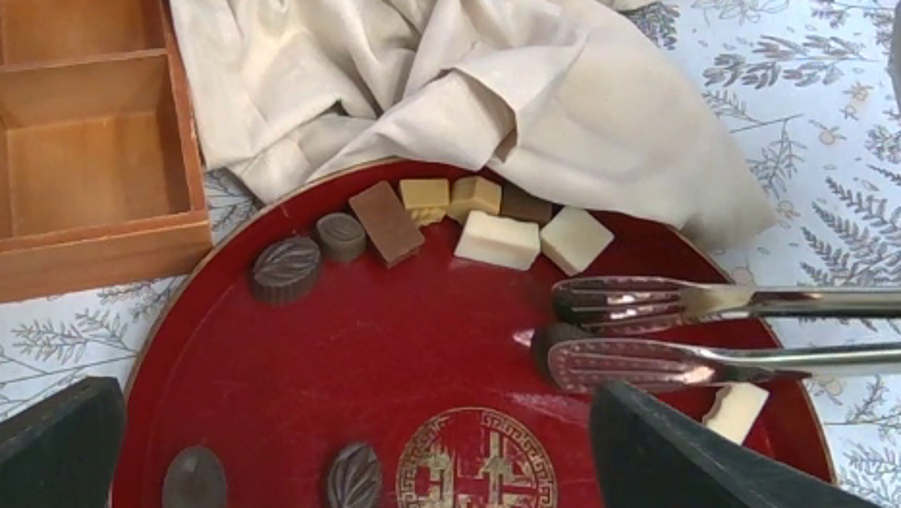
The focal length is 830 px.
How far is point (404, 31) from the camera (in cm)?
41.6
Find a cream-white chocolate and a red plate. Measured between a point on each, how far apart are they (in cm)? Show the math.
Cream-white chocolate: at (498, 240), depth ≈ 38.2 cm
Red plate: at (390, 364), depth ≈ 37.0 cm
Gap across the image ≈ 7.5 cm
Depth gap = 38.2 - 37.0 = 1.2 cm
Straight-line distance = √(gap across the image² + depth gap²) = √(7.5² + 1.2²) = 7.6 cm
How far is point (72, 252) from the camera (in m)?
0.332
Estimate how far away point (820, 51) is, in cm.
47.7
